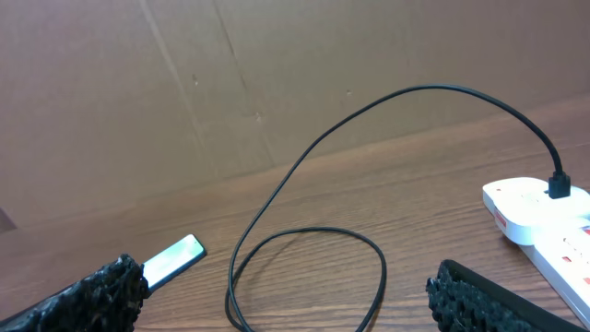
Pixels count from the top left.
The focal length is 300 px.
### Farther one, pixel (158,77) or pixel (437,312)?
Pixel (158,77).

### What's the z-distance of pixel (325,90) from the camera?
About 58.3 cm.

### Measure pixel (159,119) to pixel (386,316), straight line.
About 59.8 cm.

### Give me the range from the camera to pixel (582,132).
About 42.3 cm.

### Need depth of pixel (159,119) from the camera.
About 66.5 cm.

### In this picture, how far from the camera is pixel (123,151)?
About 71.6 cm.

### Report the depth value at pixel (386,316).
About 27.5 cm.

